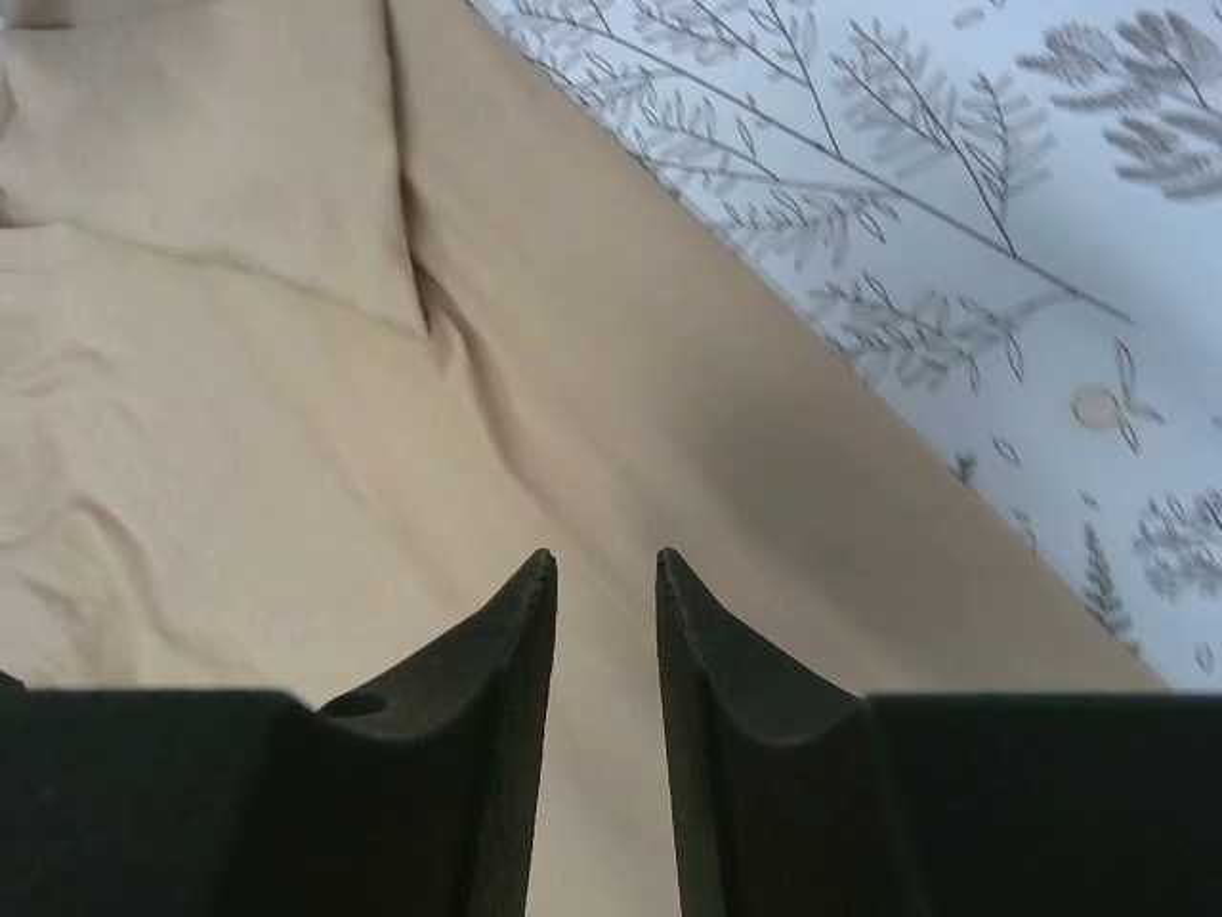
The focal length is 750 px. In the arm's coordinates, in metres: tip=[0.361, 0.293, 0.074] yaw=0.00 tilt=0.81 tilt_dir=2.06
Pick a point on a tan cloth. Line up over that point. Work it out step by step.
Tan cloth: at (613, 400)
Going straight down, the gripper lands at: (701, 505)
Offset right in the image ≈ -0.026 m
Offset up in the image ≈ 0.027 m
Image right, in the arm's axes = (cos(yaw), sin(yaw)) = (cos(0.00), sin(0.00)) = (1.000, 0.000)
Image up, in the arm's axes = (-sin(yaw), cos(yaw)) = (0.000, 1.000)
Move = offset right × image right + offset up × image up = -0.026 × (1.000, 0.000) + 0.027 × (0.000, 1.000) = (-0.026, 0.027) m
Target = tip + move = (0.361, 0.293) + (-0.026, 0.027) = (0.335, 0.320) m
Length of the move = √((-0.026)² + 0.027²) = 0.037 m
Already lined up (within 0.02 m)? 0.037 ≥ 0.02, so no
